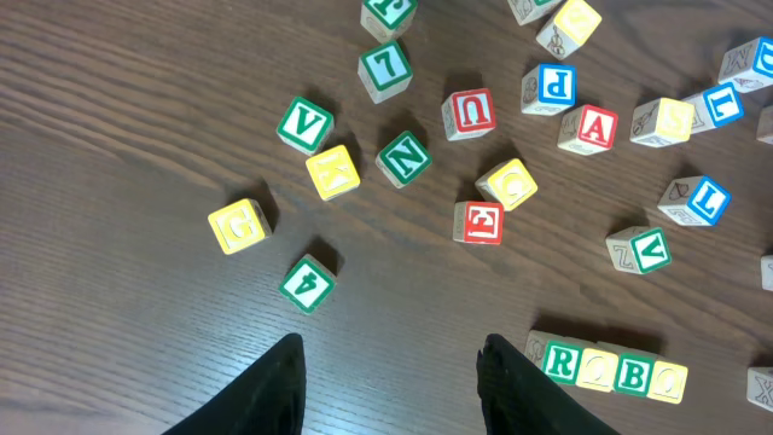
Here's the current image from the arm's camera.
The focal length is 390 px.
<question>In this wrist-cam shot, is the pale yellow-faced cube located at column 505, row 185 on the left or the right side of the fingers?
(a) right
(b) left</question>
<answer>a</answer>
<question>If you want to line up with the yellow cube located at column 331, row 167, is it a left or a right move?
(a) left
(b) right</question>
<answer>a</answer>
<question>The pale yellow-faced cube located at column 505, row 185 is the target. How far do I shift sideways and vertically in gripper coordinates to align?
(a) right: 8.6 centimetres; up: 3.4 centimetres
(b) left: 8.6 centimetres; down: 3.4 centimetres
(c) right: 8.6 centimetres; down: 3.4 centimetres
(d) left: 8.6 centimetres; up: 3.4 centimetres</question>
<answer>c</answer>
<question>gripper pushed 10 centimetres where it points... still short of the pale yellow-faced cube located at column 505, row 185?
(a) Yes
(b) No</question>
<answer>a</answer>
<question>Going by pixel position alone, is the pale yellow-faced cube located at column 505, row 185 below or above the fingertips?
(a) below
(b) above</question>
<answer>b</answer>
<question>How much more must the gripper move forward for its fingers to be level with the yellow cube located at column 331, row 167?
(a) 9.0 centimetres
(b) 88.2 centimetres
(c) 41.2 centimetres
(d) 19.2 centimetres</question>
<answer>d</answer>
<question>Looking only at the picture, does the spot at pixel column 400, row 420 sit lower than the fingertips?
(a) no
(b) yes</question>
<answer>b</answer>
